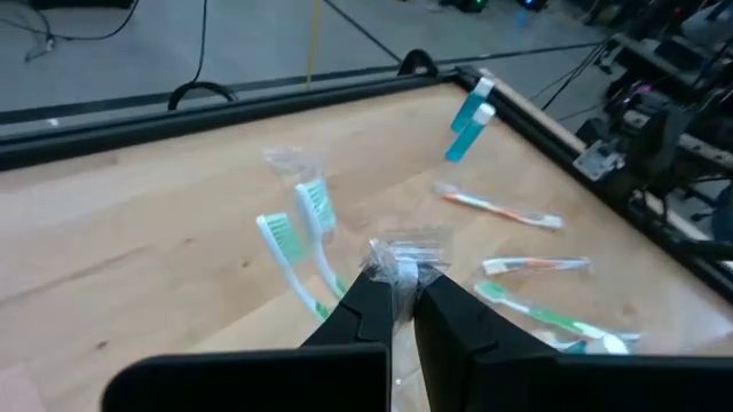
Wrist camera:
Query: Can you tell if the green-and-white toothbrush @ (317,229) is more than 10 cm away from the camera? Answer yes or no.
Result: yes
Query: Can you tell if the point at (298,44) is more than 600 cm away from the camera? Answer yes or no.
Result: no
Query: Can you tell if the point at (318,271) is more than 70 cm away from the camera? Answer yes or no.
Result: no
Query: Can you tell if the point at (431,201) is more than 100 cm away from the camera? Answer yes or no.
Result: no
